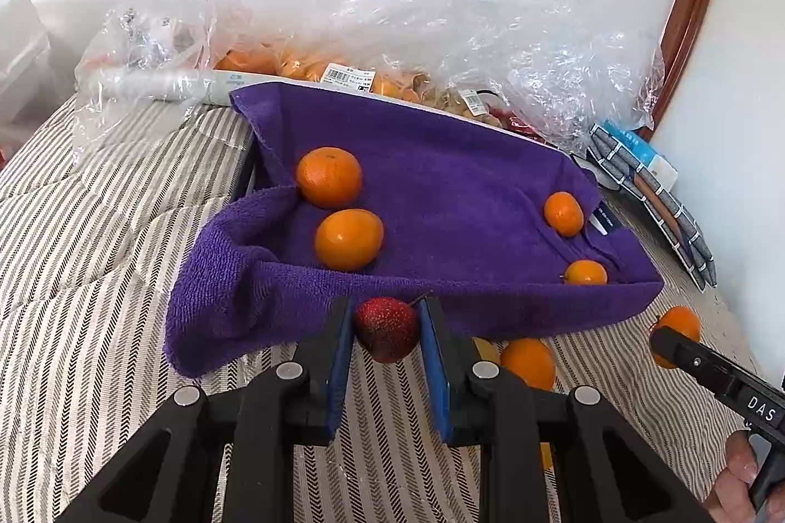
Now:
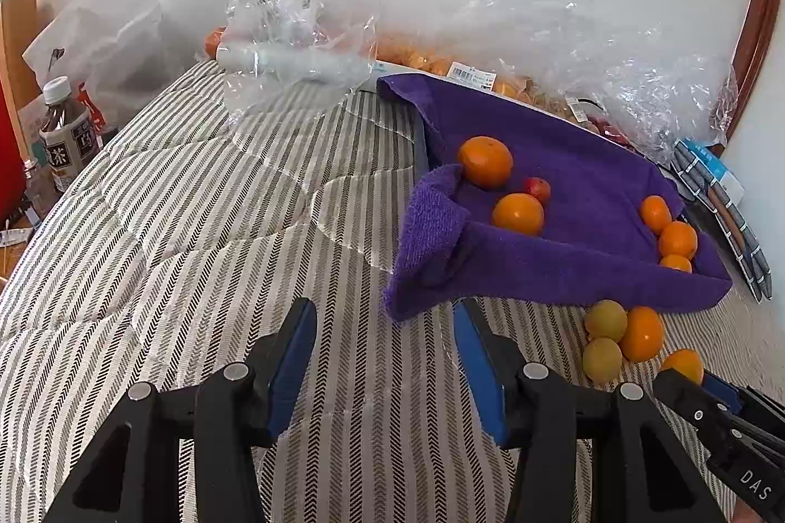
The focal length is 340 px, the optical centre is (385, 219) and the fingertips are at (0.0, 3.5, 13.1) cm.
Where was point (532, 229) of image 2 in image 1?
[361, 256]
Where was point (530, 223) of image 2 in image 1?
[360, 247]
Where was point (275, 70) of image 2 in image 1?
[120, 99]
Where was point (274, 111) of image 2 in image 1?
[125, 141]
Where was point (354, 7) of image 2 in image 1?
[202, 20]
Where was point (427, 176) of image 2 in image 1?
[221, 211]
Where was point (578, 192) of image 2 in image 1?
[461, 197]
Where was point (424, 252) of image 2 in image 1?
[194, 307]
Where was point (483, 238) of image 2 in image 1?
[274, 282]
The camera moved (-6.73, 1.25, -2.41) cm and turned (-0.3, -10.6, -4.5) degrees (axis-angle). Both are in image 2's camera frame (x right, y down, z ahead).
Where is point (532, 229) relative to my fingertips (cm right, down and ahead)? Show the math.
Same point in image 1: (361, 256)
Lens distortion: too large to triangulate
Depth by eye ≈ 19.0 cm
Right of the camera ≈ 8.8 cm
Down from the camera ≈ 0.6 cm
From the fingertips = (right, down, depth) − fingertips = (8.8, 0.6, 19.0) − (0.0, 3.5, 13.1) = (8.8, -2.9, 5.9) cm
Is that point where the fingertips would close? no
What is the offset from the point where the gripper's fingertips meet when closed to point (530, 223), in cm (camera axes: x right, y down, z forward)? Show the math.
Same point in image 1: (360, 247)
Lens distortion: too large to triangulate
Depth by eye ≈ 18.9 cm
Right of the camera ≈ 8.6 cm
Down from the camera ≈ 0.2 cm
From the fingertips = (right, down, depth) − fingertips = (8.6, 0.2, 18.9) − (0.0, 3.5, 13.1) = (8.6, -3.3, 5.8) cm
Is that point where the fingertips would close? no
